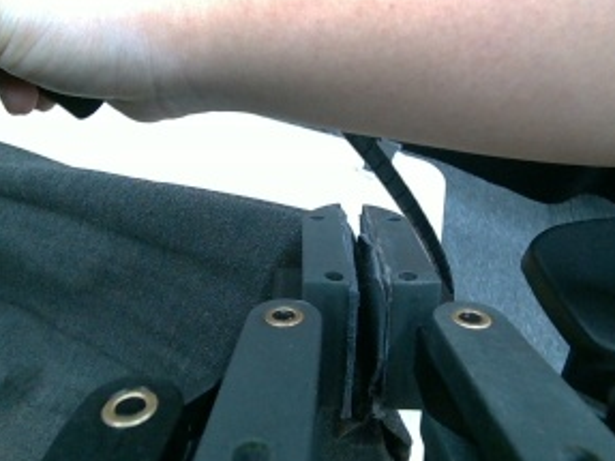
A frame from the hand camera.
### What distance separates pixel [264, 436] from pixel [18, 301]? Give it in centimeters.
approx 26.8 centimeters

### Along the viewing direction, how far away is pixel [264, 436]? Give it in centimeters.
5.2 centimeters, roughly.

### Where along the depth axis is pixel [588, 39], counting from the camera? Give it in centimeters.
Approximately 14.5 centimeters.

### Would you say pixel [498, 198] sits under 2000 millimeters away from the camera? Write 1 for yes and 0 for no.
1

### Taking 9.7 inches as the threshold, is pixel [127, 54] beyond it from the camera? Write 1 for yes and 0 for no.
0

